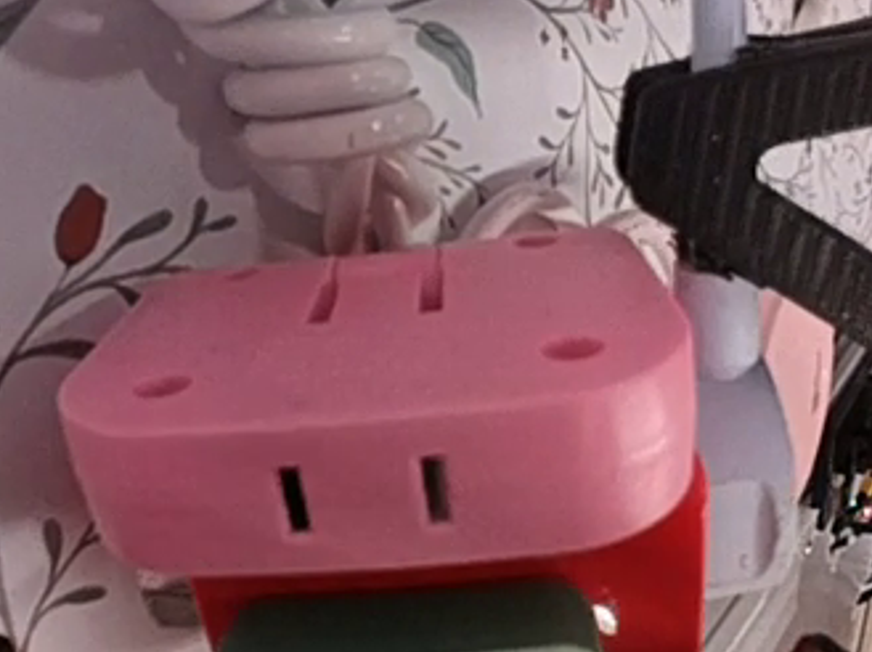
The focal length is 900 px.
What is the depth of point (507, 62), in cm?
20.3
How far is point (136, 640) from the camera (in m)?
0.13
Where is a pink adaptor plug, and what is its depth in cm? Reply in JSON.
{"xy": [481, 401], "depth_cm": 7.8}
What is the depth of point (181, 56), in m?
0.13
